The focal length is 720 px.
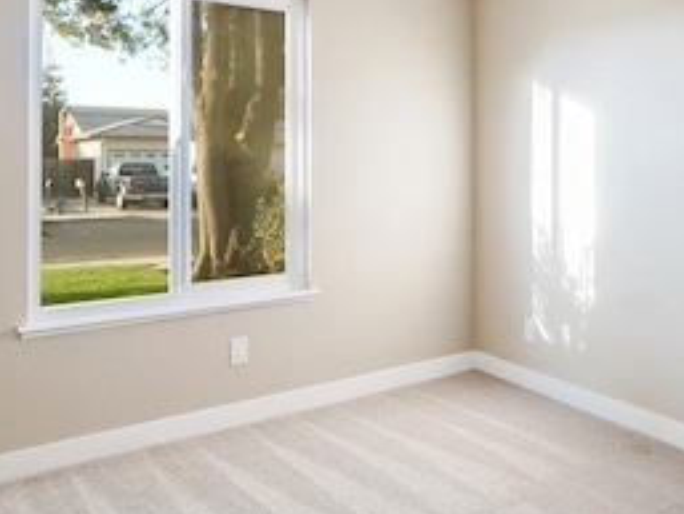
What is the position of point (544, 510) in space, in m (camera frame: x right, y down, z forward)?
(0.77, 0.93, 2.72)

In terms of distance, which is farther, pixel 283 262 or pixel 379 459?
pixel 283 262

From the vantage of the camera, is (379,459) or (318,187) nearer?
(379,459)

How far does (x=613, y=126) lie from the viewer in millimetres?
3279

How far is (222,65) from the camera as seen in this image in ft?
12.1

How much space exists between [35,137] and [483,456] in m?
2.33

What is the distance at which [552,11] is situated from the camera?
11.8 feet

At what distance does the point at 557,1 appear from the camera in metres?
3.55

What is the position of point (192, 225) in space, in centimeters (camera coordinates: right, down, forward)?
(-69, -18, 372)

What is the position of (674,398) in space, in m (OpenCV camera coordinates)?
(1.51, 0.64, 3.12)

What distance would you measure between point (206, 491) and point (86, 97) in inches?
69.2

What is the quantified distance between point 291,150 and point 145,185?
73cm

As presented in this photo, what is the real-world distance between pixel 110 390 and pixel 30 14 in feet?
5.37

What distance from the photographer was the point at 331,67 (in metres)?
3.82

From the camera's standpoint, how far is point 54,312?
347 centimetres

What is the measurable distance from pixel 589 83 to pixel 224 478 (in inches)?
95.7

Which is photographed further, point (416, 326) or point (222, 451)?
point (416, 326)

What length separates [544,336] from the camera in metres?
3.88

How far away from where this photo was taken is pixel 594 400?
140 inches

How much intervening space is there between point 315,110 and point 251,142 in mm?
363

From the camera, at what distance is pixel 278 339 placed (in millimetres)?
3846
